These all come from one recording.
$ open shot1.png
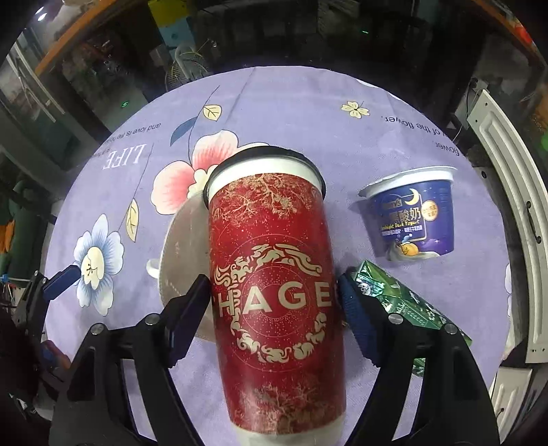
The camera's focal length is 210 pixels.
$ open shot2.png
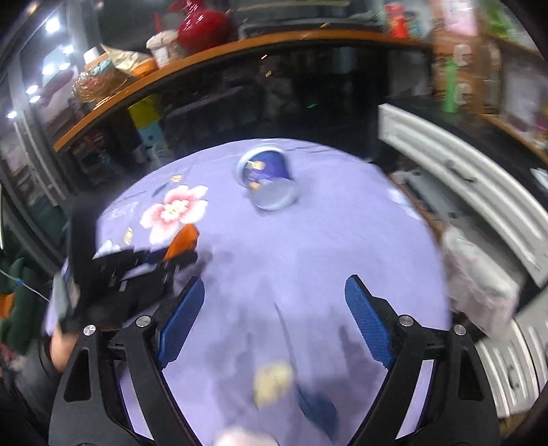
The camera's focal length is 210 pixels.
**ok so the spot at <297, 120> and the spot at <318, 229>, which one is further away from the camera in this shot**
spot at <297, 120>

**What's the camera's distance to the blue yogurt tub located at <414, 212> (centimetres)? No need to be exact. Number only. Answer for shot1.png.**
12

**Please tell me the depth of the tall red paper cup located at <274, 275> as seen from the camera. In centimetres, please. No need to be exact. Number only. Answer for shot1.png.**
9

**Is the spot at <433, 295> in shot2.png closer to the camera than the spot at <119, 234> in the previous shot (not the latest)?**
Yes

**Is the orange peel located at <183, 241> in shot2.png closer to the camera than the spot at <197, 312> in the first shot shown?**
No

